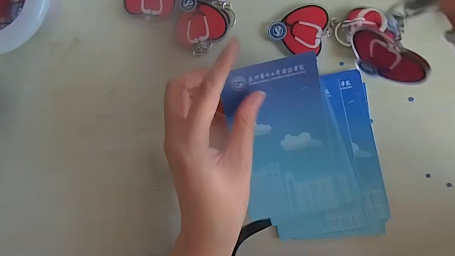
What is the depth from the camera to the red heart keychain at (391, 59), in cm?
20.7
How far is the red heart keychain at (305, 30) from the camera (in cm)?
27.6
